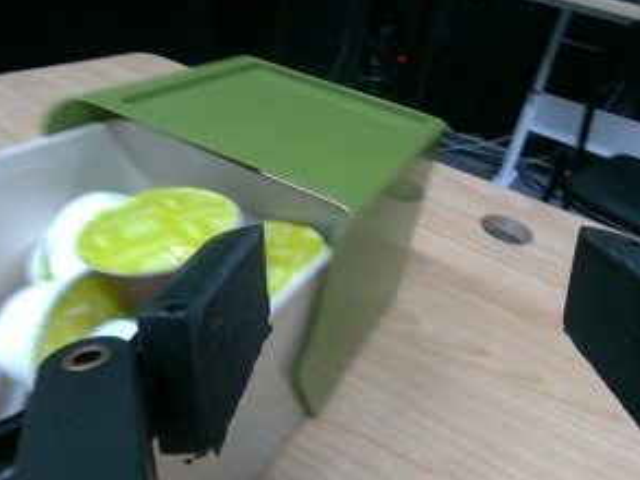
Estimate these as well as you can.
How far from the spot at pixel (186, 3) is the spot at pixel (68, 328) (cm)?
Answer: approximately 131 centimetres
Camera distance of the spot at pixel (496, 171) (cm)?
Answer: approximately 194 centimetres
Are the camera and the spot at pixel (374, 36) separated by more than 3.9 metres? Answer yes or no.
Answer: no
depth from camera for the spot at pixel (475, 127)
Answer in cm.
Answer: approximately 204 centimetres
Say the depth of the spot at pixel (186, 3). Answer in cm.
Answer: approximately 127 centimetres
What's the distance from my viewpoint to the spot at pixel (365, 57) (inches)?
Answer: approximately 73 inches
